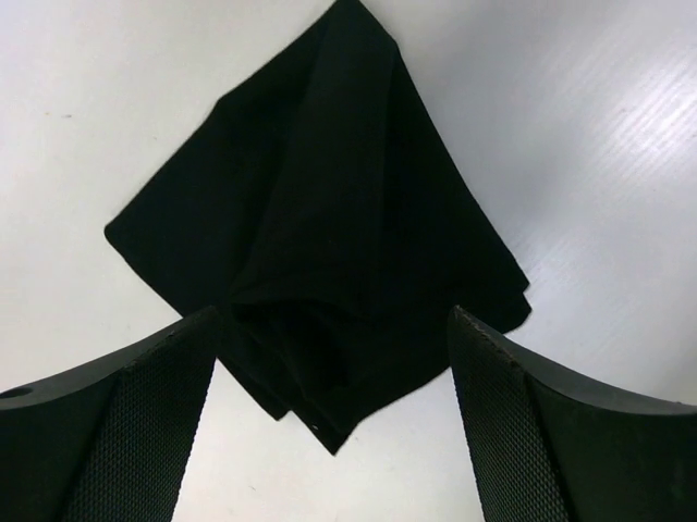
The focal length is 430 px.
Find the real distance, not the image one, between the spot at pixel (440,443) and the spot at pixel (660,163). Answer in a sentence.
The distance from the spot at pixel (440,443) to the spot at pixel (660,163) is 200mm.
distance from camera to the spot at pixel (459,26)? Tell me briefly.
The depth at the spot at pixel (459,26) is 203mm.
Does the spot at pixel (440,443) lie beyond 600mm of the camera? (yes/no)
no
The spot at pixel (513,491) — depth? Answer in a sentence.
Measured from the camera, the spot at pixel (513,491) is 90mm away.
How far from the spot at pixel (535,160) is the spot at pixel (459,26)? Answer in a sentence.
The straight-line distance between the spot at pixel (459,26) and the spot at pixel (535,160) is 75mm.
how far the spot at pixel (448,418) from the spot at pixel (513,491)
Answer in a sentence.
A straight line from the spot at pixel (448,418) to the spot at pixel (513,491) would be 183mm long.
